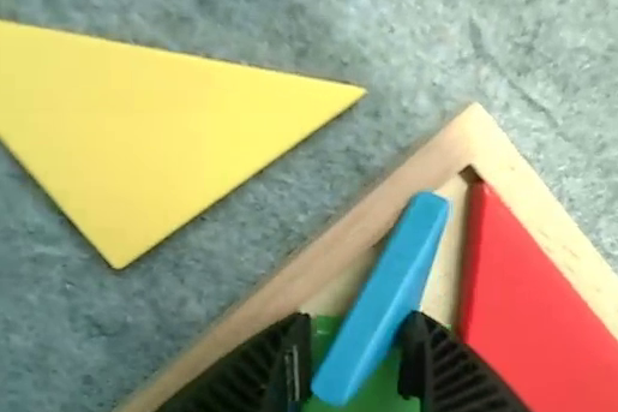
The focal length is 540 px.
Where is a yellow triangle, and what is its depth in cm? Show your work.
Position in the image: (135, 135)
Endpoints: (118, 267), (158, 50)
Size in the image = √((158 − 118)² + (267 − 50)²) = 221 px
Physical size ≈ 4.7 cm
Distance = focal length × physical size ÷ size in the image = 540 × 4.7 ÷ 221 = 11.5 cm
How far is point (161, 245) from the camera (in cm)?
12.9
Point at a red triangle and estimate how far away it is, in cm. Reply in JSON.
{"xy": [526, 318], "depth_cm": 12.6}
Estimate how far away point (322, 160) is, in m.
0.12
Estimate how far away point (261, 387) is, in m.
0.10
